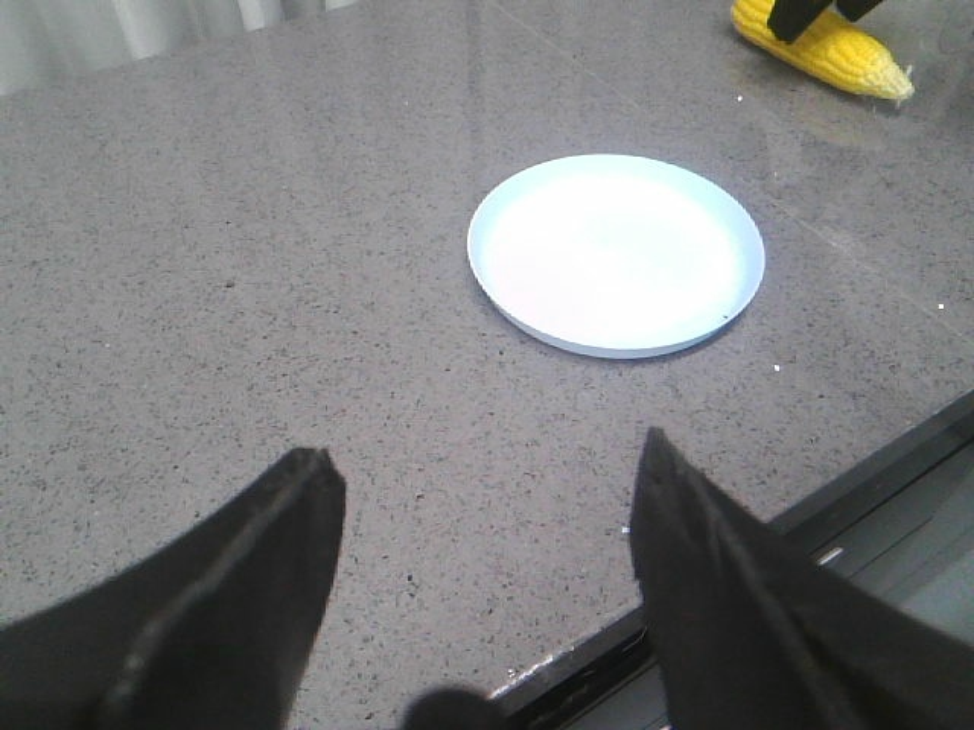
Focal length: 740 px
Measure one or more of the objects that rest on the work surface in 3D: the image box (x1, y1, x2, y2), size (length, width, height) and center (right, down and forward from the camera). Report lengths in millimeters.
white plate: [467, 155, 764, 359], [174, 172, 17], [80, -73, 472] mm

